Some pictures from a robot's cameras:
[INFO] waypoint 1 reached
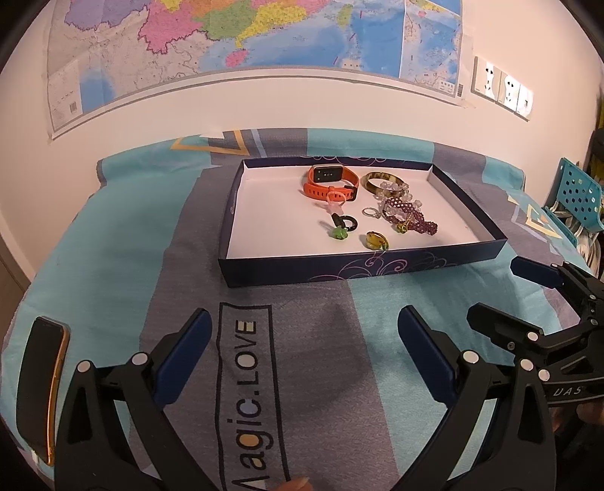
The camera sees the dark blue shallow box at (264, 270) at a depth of 6.6 inches.
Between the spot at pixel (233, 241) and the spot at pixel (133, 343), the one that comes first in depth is the spot at pixel (133, 343).
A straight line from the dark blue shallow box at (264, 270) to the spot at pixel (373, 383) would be 4.3 inches long.
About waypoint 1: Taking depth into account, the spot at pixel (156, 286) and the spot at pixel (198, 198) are 5.3 inches apart.
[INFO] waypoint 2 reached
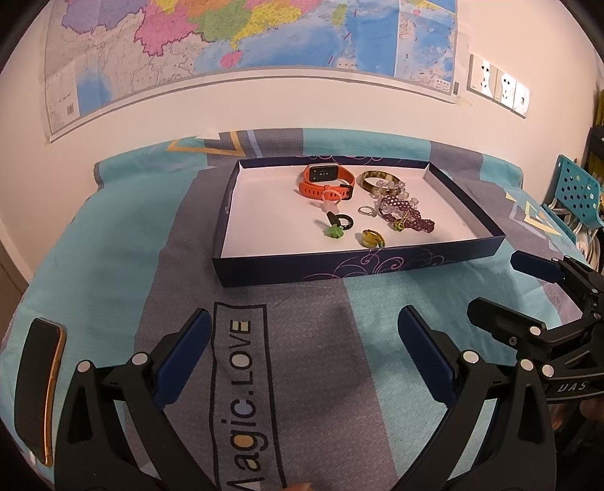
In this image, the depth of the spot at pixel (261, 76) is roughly 11.8 inches.
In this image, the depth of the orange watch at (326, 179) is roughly 11.8 inches.
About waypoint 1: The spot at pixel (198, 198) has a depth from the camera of 10.5 inches.
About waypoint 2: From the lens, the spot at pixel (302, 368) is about 5.2 inches away.
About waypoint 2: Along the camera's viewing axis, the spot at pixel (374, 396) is 4.6 inches out.
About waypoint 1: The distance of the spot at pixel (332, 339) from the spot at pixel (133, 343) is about 5.9 inches.
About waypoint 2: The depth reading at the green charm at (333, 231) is 8.4 inches.
